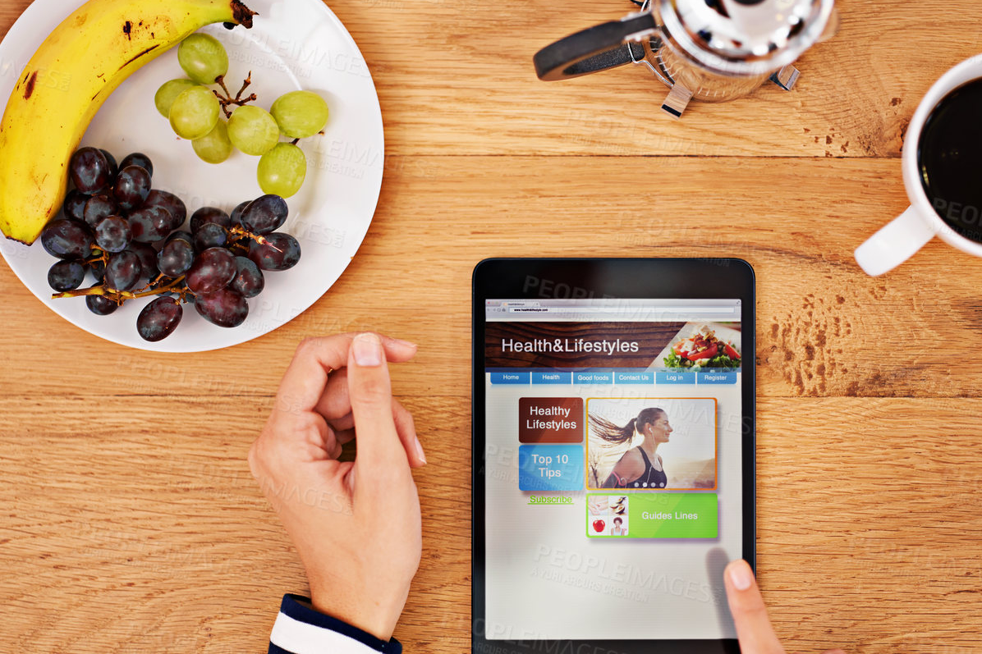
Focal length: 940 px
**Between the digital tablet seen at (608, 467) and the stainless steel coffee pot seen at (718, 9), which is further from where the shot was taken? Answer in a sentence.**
Comparing the stainless steel coffee pot seen at (718, 9) with the digital tablet seen at (608, 467), the object at greater depth is the digital tablet.

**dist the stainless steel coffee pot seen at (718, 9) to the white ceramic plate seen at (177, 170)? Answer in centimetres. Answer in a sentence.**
Taking depth into account, the stainless steel coffee pot seen at (718, 9) and the white ceramic plate seen at (177, 170) are 25.9 centimetres apart.

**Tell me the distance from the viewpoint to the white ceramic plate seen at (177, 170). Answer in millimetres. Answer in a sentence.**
The camera sees the white ceramic plate seen at (177, 170) at a depth of 450 millimetres.

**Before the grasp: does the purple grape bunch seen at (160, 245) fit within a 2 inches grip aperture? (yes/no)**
No.

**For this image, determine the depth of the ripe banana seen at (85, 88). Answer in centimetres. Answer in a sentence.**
The camera sees the ripe banana seen at (85, 88) at a depth of 42.4 centimetres.

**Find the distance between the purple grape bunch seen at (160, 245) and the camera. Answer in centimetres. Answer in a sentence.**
Measured from the camera, the purple grape bunch seen at (160, 245) is 43.9 centimetres away.

